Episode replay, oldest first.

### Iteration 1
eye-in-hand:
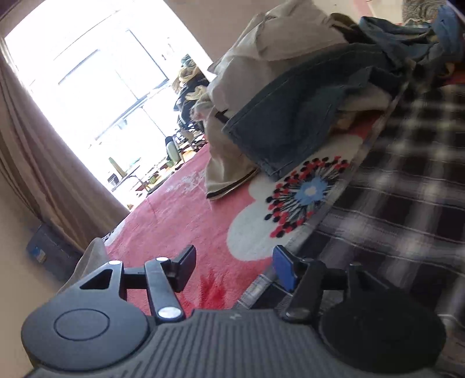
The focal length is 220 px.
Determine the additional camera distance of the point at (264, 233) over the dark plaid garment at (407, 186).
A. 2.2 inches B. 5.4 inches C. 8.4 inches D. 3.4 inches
D. 3.4 inches
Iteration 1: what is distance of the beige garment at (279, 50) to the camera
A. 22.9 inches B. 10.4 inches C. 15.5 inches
B. 10.4 inches
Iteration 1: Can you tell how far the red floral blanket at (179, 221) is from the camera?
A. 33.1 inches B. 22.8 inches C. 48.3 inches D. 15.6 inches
D. 15.6 inches

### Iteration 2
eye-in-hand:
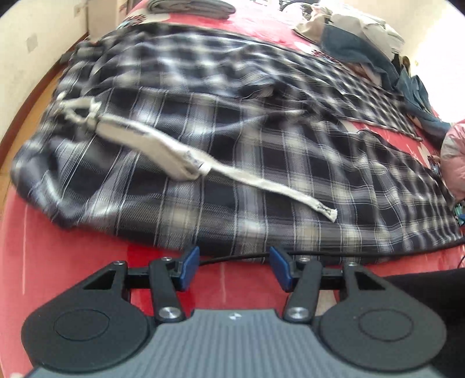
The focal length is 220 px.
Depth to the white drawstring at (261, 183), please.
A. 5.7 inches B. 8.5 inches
B. 8.5 inches
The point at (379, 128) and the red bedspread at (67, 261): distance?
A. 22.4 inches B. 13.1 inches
A. 22.4 inches
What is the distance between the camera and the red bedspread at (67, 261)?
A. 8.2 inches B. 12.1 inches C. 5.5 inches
C. 5.5 inches

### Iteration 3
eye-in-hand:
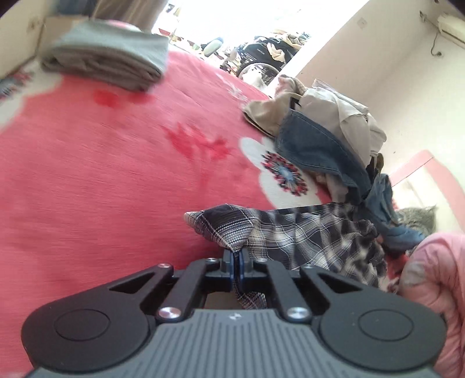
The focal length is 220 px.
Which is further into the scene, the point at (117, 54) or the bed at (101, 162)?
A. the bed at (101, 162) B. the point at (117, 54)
B. the point at (117, 54)

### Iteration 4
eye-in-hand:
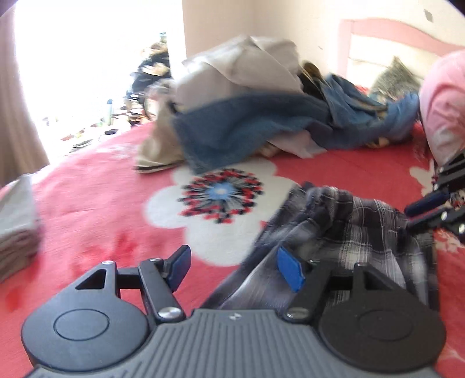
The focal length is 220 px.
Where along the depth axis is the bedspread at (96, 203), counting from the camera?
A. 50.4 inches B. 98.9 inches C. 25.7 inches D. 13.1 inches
D. 13.1 inches
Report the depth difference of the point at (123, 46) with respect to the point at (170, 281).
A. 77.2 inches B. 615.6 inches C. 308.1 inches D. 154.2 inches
A. 77.2 inches
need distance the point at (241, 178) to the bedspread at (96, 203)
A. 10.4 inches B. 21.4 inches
A. 10.4 inches
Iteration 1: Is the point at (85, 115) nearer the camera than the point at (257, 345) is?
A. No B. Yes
A. No
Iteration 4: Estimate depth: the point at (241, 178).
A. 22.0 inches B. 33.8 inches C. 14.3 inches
C. 14.3 inches
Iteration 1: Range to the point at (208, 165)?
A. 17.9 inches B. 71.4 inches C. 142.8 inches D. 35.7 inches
A. 17.9 inches
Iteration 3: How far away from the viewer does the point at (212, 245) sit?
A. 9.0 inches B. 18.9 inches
A. 9.0 inches
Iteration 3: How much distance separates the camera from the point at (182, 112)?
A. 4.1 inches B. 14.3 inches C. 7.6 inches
B. 14.3 inches
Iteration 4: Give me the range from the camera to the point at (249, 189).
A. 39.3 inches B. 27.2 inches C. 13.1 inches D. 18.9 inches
C. 13.1 inches
